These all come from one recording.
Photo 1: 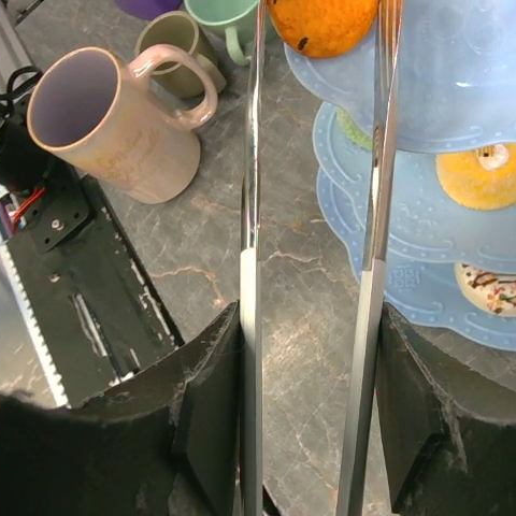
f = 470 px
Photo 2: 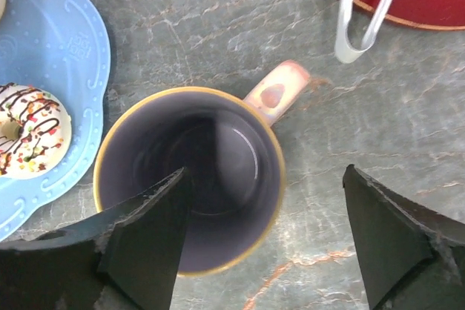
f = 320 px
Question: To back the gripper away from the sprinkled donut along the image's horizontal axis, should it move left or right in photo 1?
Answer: left

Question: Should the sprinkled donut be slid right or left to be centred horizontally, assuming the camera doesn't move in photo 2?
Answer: right

